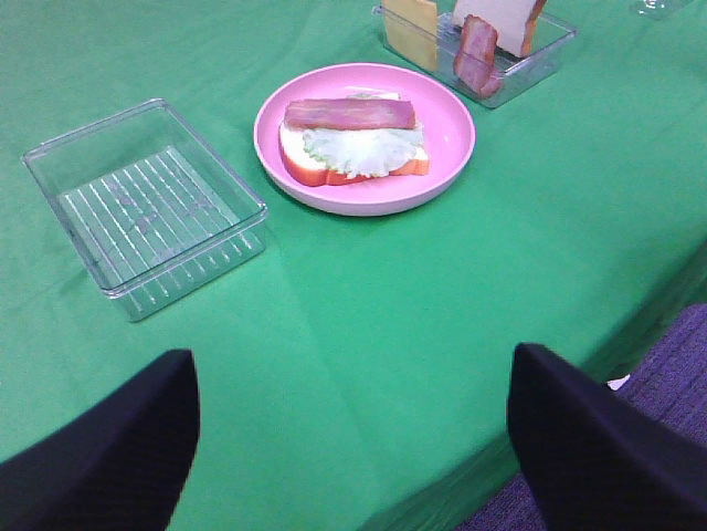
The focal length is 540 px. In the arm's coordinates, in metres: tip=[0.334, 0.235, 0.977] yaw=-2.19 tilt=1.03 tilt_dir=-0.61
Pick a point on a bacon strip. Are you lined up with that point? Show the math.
Bacon strip: at (345, 113)
Going straight down, the gripper lands: below the picture
Offset right in the picture ~ -0.004 m
Offset up in the picture ~ 0.381 m
Picture right, in the arm's axes = (cos(yaw), sin(yaw)) = (cos(-2.19), sin(-2.19)) = (-0.580, -0.814)
Picture up, in the arm's axes = (-sin(yaw), cos(yaw)) = (0.814, -0.580)
Move = offset right * picture right + offset up * picture up = -0.004 * (-0.580, -0.814) + 0.381 * (0.814, -0.580) = (0.312, -0.218) m
New position = tip + move = (0.334, 0.235) + (0.312, -0.218) = (0.646, 0.017) m
Distance to move = sqrt(0.312**2 + (-0.218)**2) = 0.381 m
Lined up (within 0.02 m)? 0.381 >= 0.02, so no
